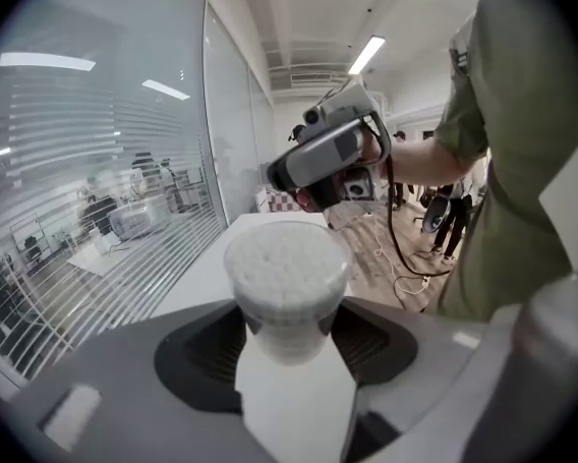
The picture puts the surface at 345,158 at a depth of 11.4 centimeters.
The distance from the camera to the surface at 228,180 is 95.1 centimeters.
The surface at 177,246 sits 52.1 centimeters from the camera.
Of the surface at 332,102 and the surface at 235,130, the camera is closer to the surface at 332,102.
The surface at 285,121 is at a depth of 330.1 centimeters.
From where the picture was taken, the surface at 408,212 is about 284.3 centimeters away.
